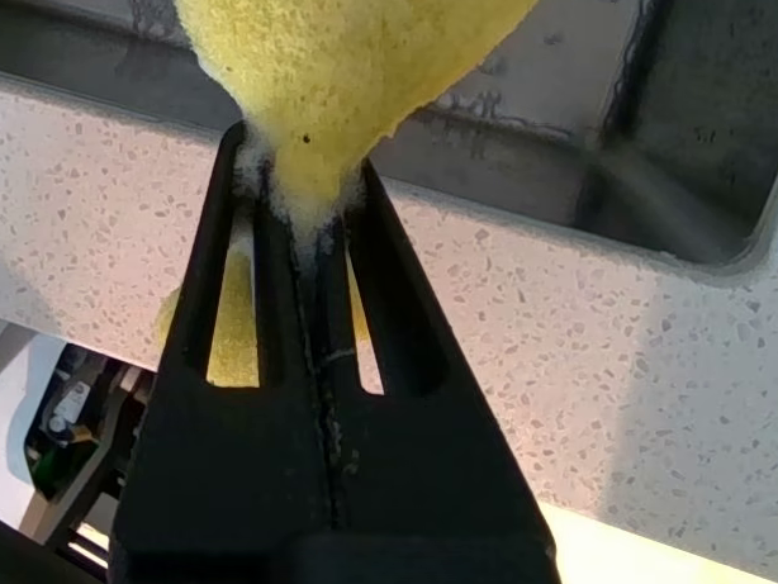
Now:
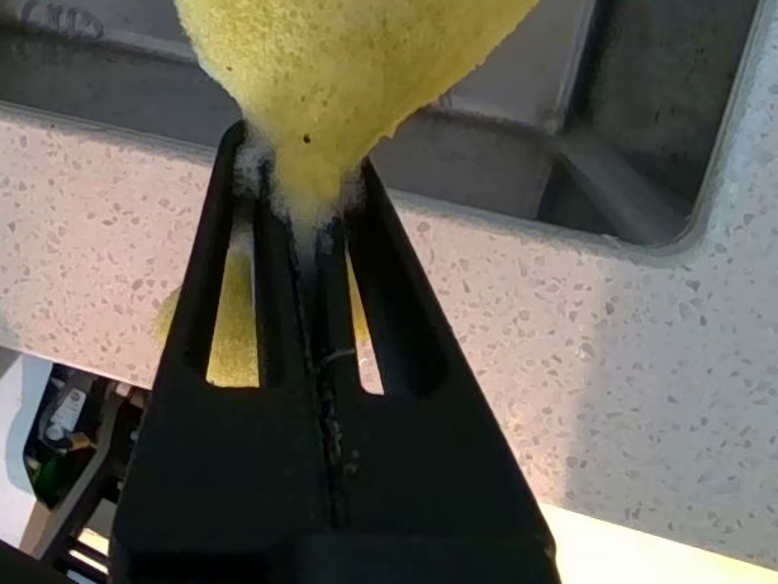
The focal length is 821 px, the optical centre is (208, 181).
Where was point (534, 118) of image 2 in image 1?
[576, 131]
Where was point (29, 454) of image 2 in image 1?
[30, 444]
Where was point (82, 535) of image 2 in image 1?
[81, 528]
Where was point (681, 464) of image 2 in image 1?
[729, 485]
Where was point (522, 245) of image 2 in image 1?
[582, 257]
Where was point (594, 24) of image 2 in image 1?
[642, 42]
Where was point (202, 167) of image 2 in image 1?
hidden
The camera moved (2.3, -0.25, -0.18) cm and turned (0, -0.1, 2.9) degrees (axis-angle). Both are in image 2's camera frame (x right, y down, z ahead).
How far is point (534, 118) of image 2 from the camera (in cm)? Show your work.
In image 1: (576, 131)
Lens distortion: small
With the camera's turn undone = (576, 131) rotated by (0, 0.1, -2.9) degrees = (575, 112)
Parallax in x = 575 - 534 = 41 px
Pixels from centre = 575 - 208 = 367 px
Depth = (focal length * move right - pixels from centre * move ahead) / parallax = (821 * 2.3 - 367 * (-0.18)) / 41 = (1888.3 - (-66.06)) / 41 = 1954.36 / 41 = 47.7 cm
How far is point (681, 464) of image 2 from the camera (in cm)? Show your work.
In image 1: (729, 485)
Lens distortion: too large to triangulate
Depth by eye ~ 29.5 cm
